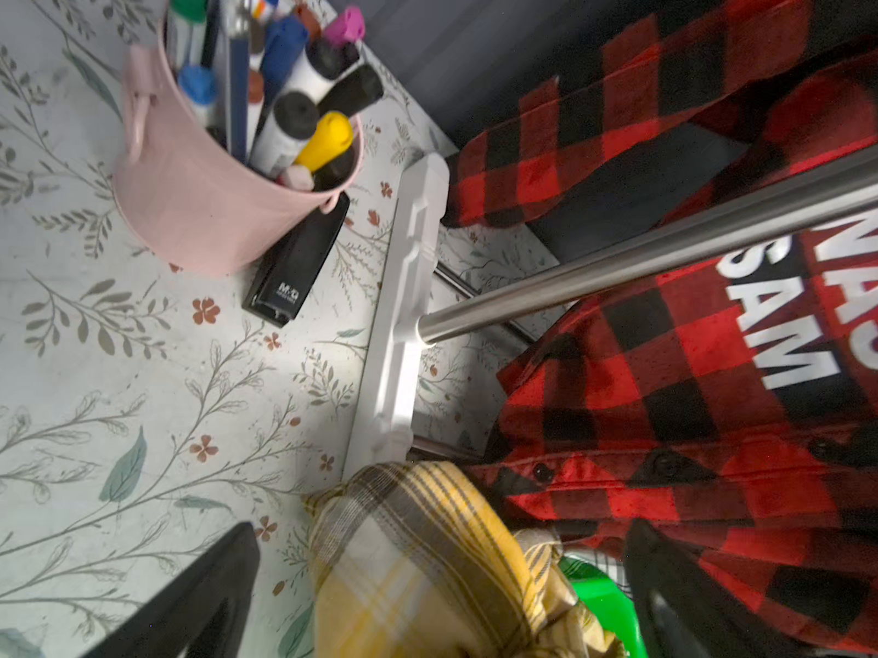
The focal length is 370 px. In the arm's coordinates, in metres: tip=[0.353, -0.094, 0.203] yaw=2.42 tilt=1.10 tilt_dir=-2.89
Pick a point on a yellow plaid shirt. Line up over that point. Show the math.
Yellow plaid shirt: at (429, 583)
Where the gripper would land: (200, 506)
Gap right in the image ≈ 0.073 m
Gap up in the image ≈ -0.032 m
Image right, in the arm's axes = (cos(yaw), sin(yaw)) = (cos(2.42), sin(2.42)) = (-0.751, 0.661)
Image up, in the arm's axes = (-sin(yaw), cos(yaw)) = (-0.661, -0.751)
Move = gap right × image right + gap up × image up = 0.073 × (-0.751, 0.661) + (-0.032) × (-0.661, -0.751) = (-0.034, 0.072) m
New position = tip + move = (0.353, -0.094) + (-0.034, 0.072) = (0.319, -0.022) m
Length of the move = √((-0.034)² + 0.072²) = 0.080 m
Lined up before the move (within 0.02 m)? 0.080 ≥ 0.02, so no
